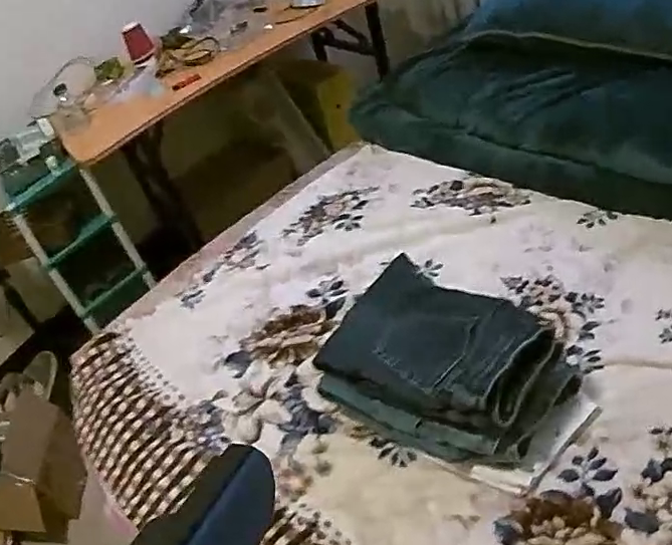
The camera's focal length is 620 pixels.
**What depth would a depth sensor at the camera report for the spot at pixel (10, 50), in meters? Round it.**
1.6 m

**Estimate the camera's range to the spot at pixel (369, 146). Report lengths in meters. Round it.**
1.5 m

**Estimate depth: the spot at pixel (655, 362). Report lengths in meters. Round it.**
0.8 m

**Determine whether the spot at pixel (461, 189) is located at a distance greater than 0.8 m from the camera.**
Yes

**Camera distance of the spot at pixel (631, 78), in meters? Round it.**
1.0 m

**Of the spot at pixel (511, 295) and the spot at pixel (302, 18), which is a longer way from the camera?**
The spot at pixel (302, 18)

**How far is the spot at pixel (461, 189) to the spot at pixel (631, 78), in meters? Round it.**
0.4 m

